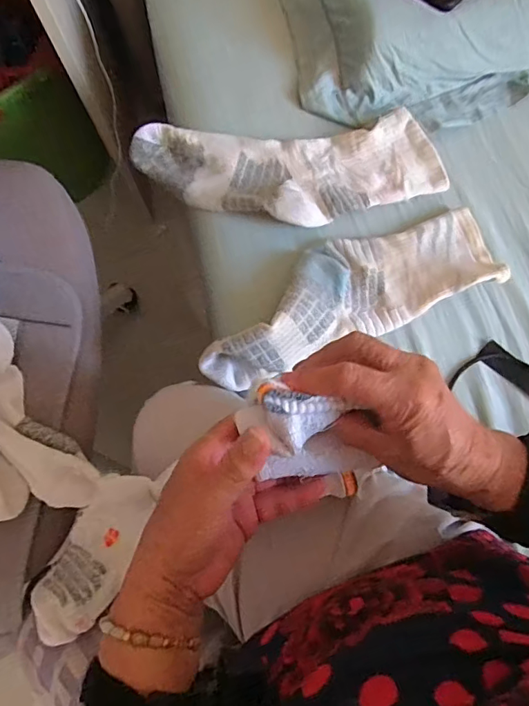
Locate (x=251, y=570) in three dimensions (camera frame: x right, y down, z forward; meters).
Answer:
(-0.011, 0.180, 0.404)

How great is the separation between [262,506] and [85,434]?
26.6 centimetres

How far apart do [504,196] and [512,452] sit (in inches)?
15.19

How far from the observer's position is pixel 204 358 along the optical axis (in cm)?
48.8

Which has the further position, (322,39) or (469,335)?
(322,39)

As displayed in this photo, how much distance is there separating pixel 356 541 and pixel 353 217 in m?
0.352

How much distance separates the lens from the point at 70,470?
47.1cm

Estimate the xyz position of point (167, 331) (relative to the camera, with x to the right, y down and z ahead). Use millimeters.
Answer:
(-210, -46, 1058)

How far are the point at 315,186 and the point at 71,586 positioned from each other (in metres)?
0.478

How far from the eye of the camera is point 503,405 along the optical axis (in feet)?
1.683

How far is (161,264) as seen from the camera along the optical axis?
1062 mm

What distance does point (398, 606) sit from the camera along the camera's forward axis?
1.009 ft

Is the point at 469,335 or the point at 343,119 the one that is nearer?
the point at 469,335

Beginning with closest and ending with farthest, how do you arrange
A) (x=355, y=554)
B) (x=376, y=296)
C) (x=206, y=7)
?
(x=355, y=554), (x=376, y=296), (x=206, y=7)

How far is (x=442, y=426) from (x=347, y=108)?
45.6 cm

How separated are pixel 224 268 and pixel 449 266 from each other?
0.243 meters

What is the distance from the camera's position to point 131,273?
102.1 centimetres

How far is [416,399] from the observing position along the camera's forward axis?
11.05 inches

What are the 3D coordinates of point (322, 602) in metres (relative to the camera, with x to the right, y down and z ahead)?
(0.040, 0.172, 0.336)

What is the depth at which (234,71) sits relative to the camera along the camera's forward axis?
623mm

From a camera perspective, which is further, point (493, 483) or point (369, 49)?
point (369, 49)

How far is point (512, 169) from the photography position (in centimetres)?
58.7

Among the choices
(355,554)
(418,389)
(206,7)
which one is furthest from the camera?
(206,7)
